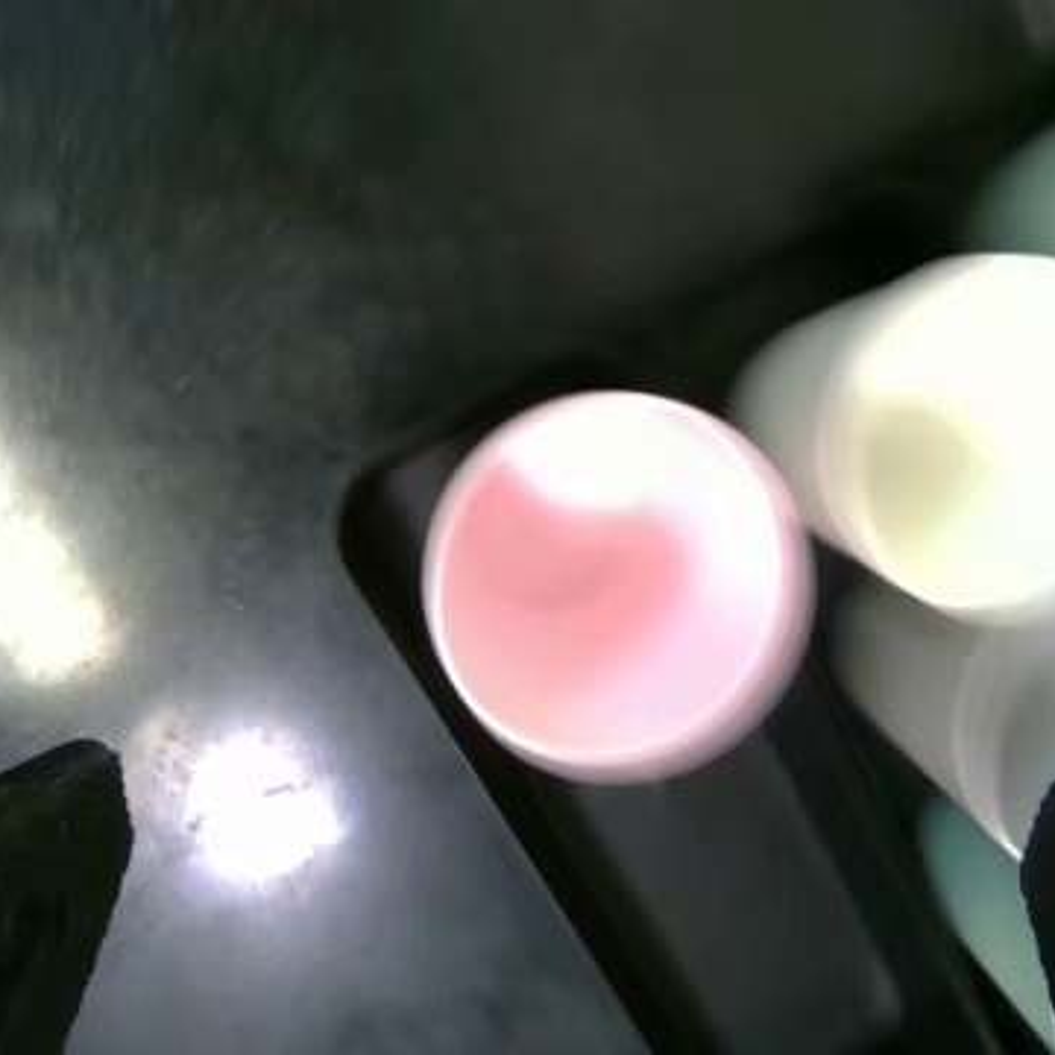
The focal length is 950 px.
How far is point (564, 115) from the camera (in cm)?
26.2
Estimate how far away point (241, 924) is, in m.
0.276
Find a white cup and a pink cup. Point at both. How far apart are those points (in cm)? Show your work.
White cup: at (953, 411), depth ~ 21.8 cm
Pink cup: at (637, 687), depth ~ 21.1 cm
Offset across the image ~ 9.7 cm
Depth offset = 21.8 - 21.1 = 0.7 cm
Total distance = sqrt(offset across the image**2 + depth offset**2) = sqrt(9.7**2 + 0.7**2) = 9.7 cm
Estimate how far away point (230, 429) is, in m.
0.256
